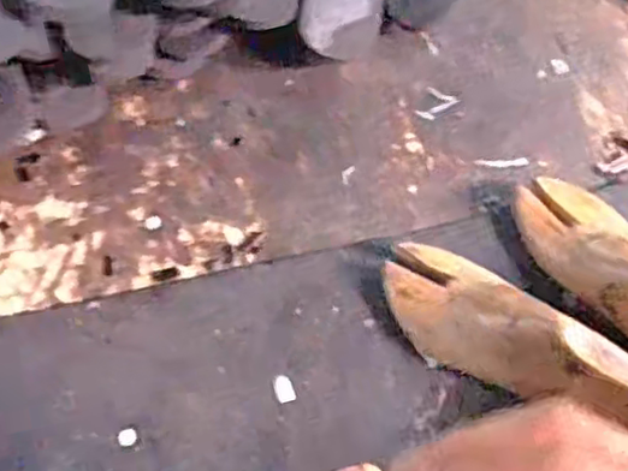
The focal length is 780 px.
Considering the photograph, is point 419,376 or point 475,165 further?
point 475,165

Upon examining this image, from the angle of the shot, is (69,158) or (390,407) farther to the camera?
(69,158)

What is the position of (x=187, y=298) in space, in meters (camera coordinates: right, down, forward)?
(-0.102, 0.051, 0.642)

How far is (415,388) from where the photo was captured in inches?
22.84

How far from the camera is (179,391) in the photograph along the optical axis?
60.8 centimetres

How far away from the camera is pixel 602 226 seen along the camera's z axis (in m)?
0.58

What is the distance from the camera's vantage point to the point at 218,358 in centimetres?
61.7

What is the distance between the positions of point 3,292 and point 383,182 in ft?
1.08

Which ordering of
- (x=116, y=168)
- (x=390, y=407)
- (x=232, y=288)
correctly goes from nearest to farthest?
(x=390, y=407), (x=232, y=288), (x=116, y=168)

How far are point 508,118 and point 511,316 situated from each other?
22.9 cm

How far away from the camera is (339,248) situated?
0.65 m

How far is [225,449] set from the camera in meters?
0.58

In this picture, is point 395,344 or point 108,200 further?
point 108,200

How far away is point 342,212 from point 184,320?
0.512 ft

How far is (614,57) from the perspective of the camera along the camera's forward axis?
69.7cm

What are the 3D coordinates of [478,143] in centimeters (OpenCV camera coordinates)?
(14.6, -8.2, 68.2)

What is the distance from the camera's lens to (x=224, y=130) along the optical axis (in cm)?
70.2

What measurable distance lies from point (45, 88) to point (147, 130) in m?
0.09

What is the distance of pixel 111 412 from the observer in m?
0.60

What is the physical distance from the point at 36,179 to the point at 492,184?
0.40 metres

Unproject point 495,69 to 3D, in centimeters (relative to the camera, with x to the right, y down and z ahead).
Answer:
(16.6, -15.3, 70.4)

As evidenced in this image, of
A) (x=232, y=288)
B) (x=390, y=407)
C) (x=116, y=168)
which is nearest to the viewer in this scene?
(x=390, y=407)

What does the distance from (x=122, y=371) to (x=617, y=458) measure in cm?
46.0
